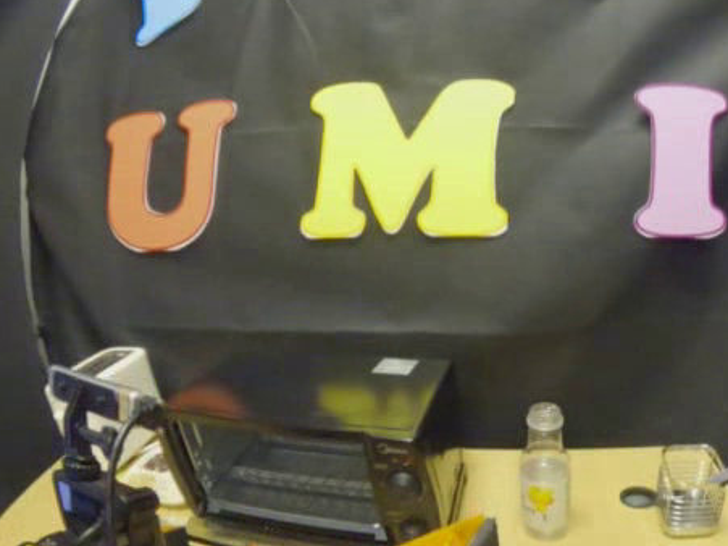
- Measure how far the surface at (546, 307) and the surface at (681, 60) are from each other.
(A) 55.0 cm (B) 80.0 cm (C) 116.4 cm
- A
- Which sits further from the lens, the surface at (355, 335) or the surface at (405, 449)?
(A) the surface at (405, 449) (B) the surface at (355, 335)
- B
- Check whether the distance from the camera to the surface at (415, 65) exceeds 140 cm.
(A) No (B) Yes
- A
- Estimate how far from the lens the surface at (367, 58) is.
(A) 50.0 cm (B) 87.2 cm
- B
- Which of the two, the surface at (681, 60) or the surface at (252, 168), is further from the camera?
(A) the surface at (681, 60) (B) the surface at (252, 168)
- B
